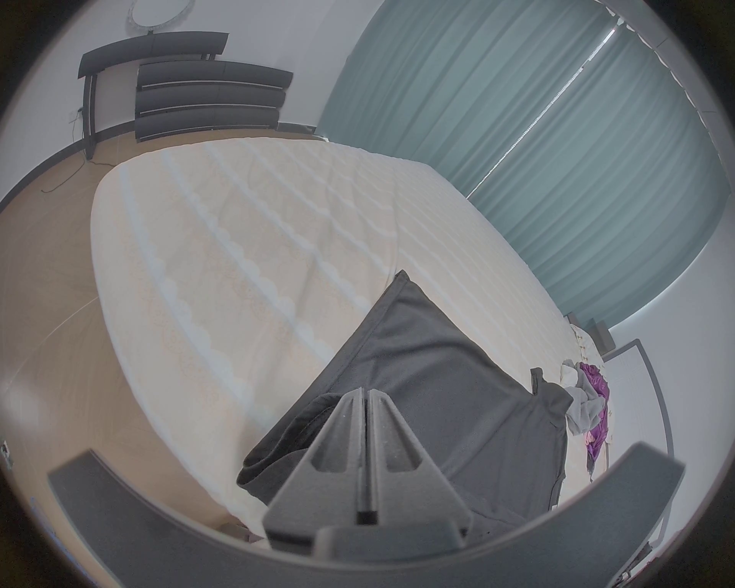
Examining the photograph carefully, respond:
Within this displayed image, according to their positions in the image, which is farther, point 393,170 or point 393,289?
point 393,170

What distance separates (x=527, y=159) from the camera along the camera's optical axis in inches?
36.57

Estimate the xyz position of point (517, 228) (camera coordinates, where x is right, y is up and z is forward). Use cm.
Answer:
(109.1, 47.8, 118.8)

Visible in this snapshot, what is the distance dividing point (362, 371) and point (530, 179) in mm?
1609

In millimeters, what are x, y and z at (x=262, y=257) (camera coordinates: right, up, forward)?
(-114, 39, 198)

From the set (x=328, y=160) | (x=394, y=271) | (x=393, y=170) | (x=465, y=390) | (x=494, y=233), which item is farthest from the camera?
(x=494, y=233)

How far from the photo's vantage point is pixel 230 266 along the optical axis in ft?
0.574

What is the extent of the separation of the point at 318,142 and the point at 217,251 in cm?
47.2

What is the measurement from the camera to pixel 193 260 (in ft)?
0.512

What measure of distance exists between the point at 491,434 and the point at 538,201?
1.535 meters

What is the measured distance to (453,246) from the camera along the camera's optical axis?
1.530 feet

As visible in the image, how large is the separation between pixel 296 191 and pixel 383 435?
1.113 feet

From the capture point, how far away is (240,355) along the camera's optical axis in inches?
5.60

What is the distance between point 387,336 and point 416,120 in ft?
5.792

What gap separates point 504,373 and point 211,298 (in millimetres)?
425

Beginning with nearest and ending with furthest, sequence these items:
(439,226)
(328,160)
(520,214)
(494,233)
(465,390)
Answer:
(465,390), (328,160), (439,226), (494,233), (520,214)

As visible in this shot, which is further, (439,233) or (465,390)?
(439,233)

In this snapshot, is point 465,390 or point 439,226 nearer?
point 465,390

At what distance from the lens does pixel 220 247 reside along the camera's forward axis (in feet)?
0.586

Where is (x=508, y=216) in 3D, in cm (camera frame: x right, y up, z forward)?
(102.0, 56.2, 119.3)

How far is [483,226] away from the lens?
34.46 inches

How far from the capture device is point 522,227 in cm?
116.2

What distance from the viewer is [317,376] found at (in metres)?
0.167
